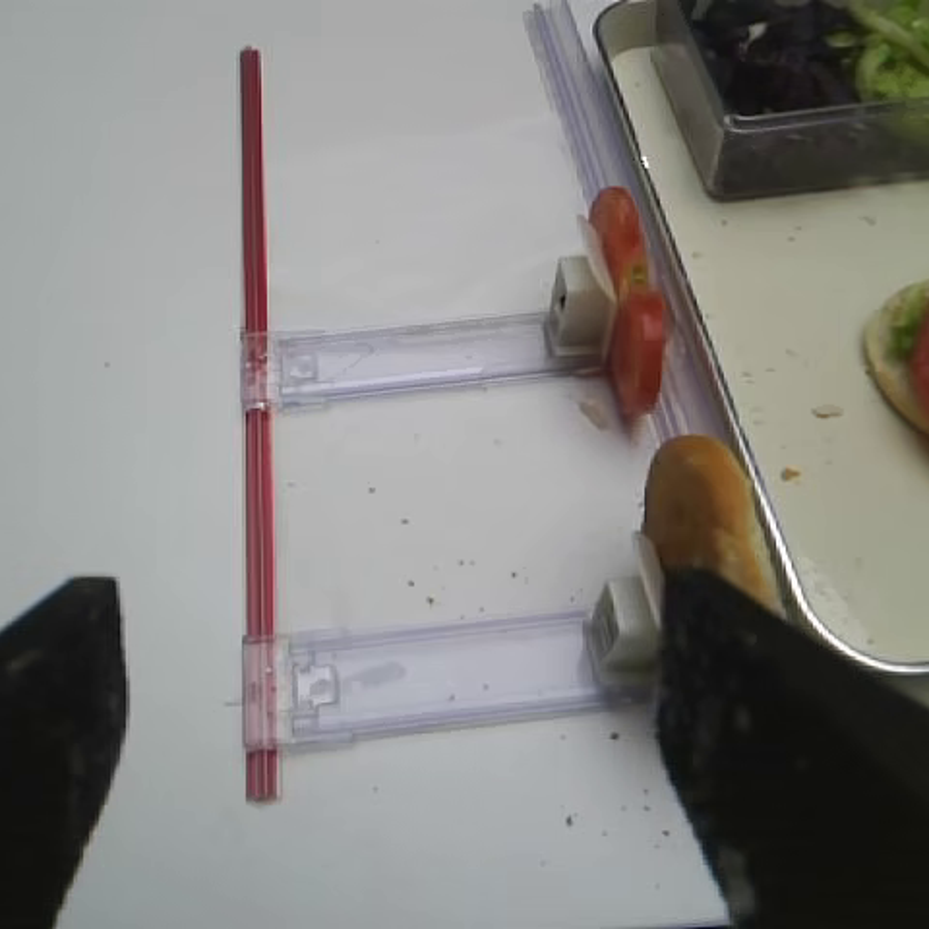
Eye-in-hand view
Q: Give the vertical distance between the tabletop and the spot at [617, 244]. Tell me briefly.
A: Its height is 5.5 centimeters.
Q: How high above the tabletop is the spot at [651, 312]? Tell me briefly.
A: It's 5.5 centimeters up.
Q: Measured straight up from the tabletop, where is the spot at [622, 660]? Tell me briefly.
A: Its height is 2.3 centimeters.
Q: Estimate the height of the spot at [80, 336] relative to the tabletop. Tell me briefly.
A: It's 0.0 centimeters up.
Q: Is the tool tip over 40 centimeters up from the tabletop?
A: No.
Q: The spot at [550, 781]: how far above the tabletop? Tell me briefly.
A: It's 0.0 centimeters up.
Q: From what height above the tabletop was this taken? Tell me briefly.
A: The camera is at 32.6 centimeters.
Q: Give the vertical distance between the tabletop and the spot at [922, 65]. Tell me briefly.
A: It's 1.7 centimeters up.
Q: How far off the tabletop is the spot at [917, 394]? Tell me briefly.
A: It's 1.9 centimeters up.
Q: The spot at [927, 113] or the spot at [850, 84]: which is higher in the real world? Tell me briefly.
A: The spot at [927, 113] is higher.
